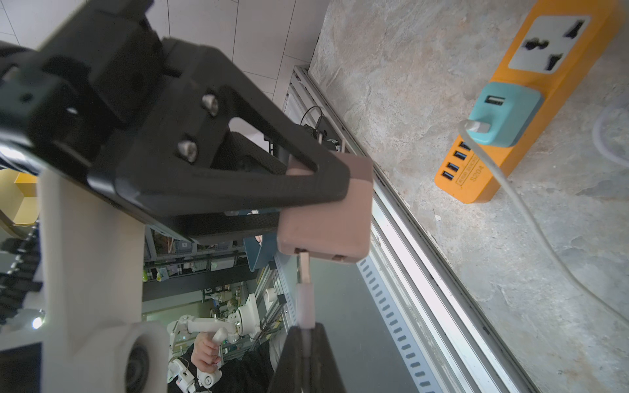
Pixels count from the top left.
<question>Judging by the image, how wide do you think the teal adapter is? No need to be exact.</question>
<answer>Close to 5cm.</answer>
<question>Guess how far the teal adapter is from the lens. No need to be exact.</question>
<answer>Looks like 17cm.</answer>
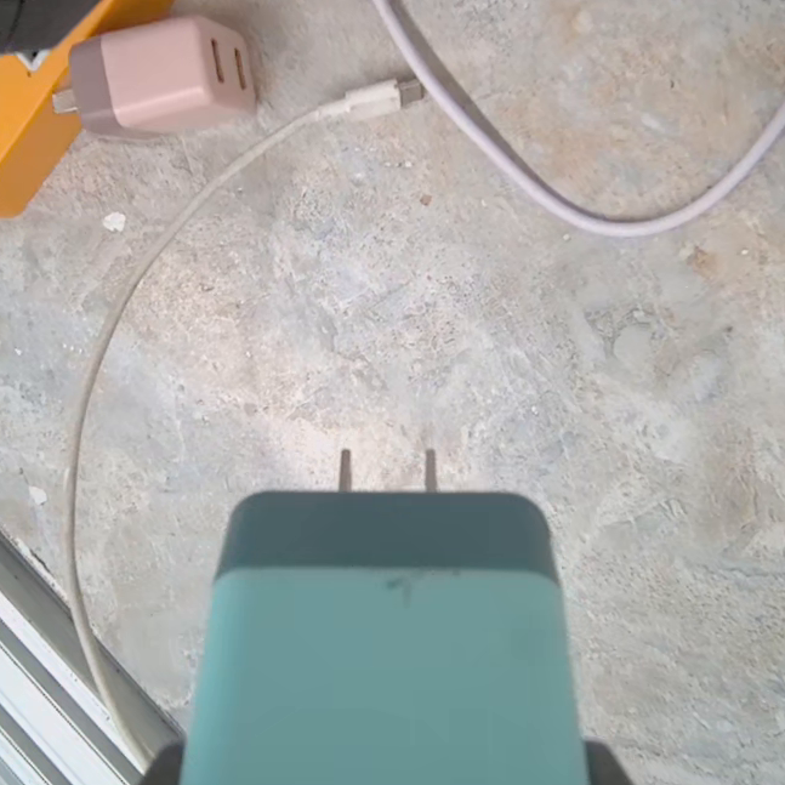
<question>Guess how far the teal charger plug is from the lens. No need to be exact.</question>
<answer>Looks like 8cm.</answer>
